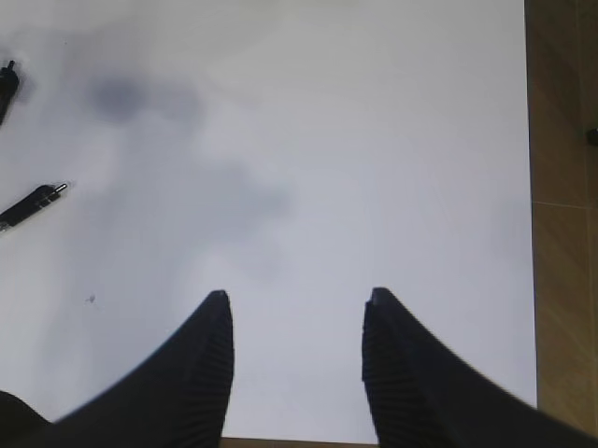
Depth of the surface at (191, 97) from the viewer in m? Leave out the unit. 0.420
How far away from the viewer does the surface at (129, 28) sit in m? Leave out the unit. 0.424
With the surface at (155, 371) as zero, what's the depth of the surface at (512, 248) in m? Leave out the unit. 0.359
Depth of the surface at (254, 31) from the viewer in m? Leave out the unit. 0.443
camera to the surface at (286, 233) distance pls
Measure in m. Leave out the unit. 0.407
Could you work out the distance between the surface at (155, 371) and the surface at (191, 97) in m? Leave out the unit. 0.372
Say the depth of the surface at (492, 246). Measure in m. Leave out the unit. 0.435
